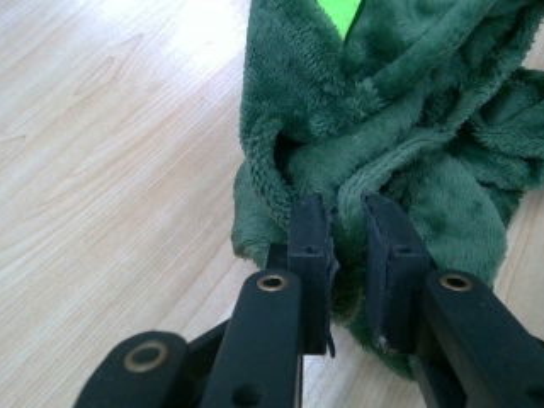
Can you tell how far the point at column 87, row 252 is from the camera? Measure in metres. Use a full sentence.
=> The point at column 87, row 252 is at a depth of 0.193 m.
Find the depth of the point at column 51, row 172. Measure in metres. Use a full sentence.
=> The distance from the camera to the point at column 51, row 172 is 0.220 m.
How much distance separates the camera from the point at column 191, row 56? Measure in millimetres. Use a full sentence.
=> The point at column 191, row 56 sits 241 mm from the camera.
